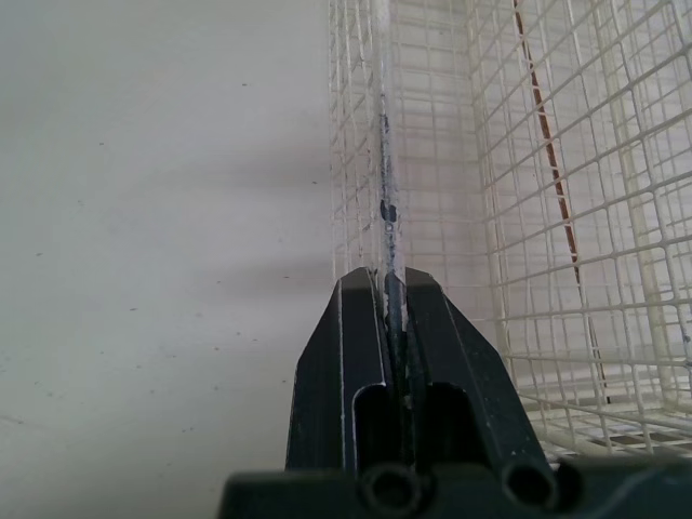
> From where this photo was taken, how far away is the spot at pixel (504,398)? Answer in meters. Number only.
0.061
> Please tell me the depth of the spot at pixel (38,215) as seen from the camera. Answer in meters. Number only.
0.153
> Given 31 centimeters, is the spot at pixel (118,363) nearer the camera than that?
Yes.
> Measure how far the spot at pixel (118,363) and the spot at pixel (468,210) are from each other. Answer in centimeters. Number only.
16.2
